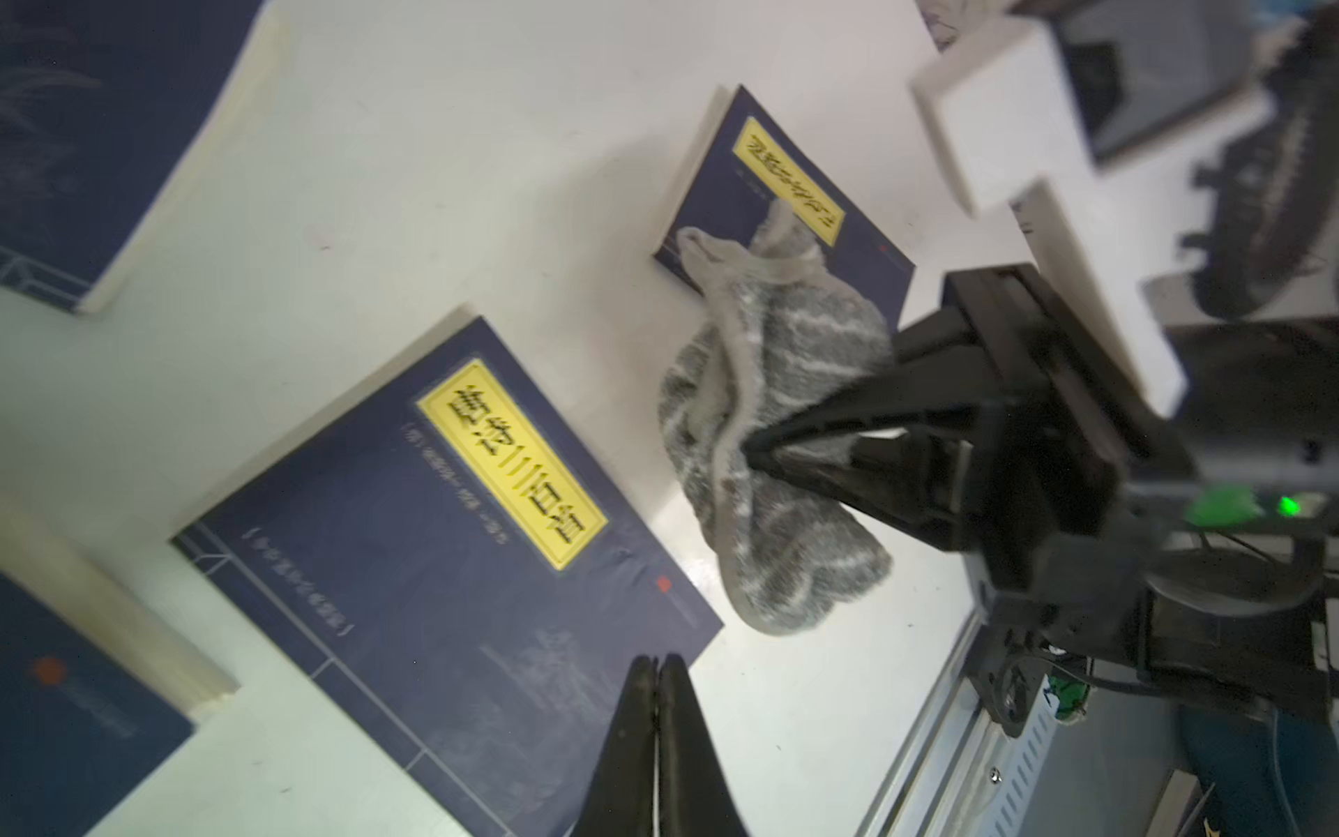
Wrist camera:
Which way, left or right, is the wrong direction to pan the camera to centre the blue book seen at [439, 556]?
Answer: Right.
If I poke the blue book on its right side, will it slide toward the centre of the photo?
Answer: No.
